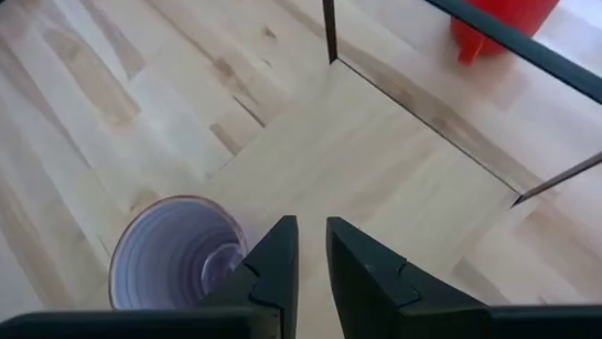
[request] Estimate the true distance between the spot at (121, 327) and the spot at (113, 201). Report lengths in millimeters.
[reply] About 402 millimeters.
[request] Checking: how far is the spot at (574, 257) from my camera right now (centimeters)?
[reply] About 30.5 centimeters.
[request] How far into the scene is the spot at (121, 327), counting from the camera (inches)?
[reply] About 1.3 inches.
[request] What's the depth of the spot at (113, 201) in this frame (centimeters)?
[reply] About 38.7 centimeters.
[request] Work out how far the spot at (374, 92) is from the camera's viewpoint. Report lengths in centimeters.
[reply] About 33.1 centimeters.
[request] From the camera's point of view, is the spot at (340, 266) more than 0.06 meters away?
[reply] Yes.
